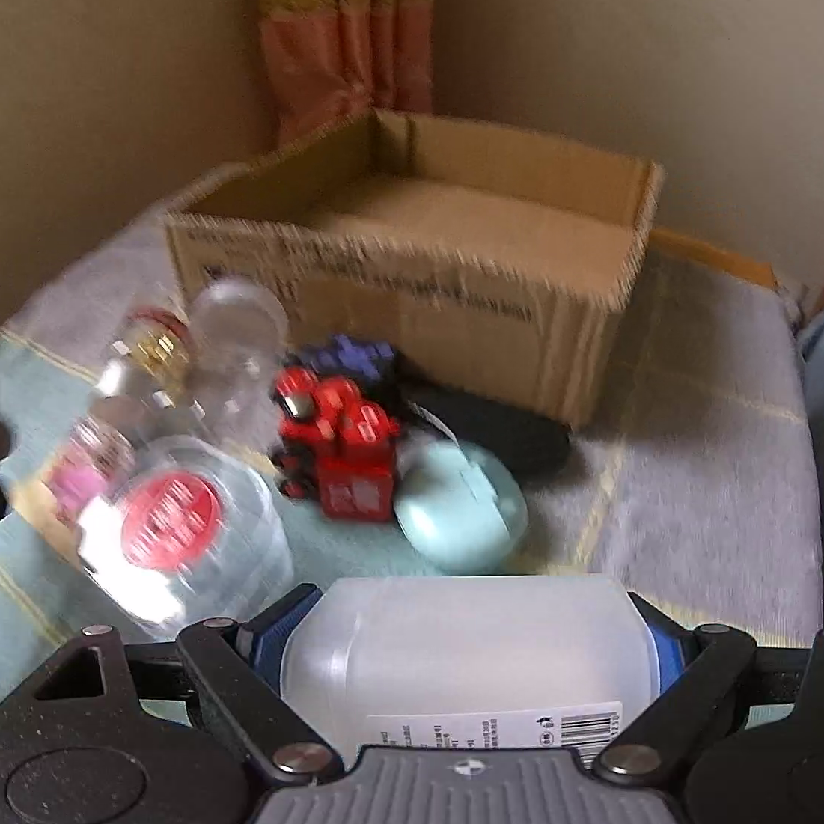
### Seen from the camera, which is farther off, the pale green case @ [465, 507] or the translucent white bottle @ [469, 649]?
The pale green case is deeper.

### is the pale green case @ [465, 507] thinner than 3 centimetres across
no

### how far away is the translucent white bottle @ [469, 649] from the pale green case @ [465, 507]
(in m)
I get 0.12 metres.

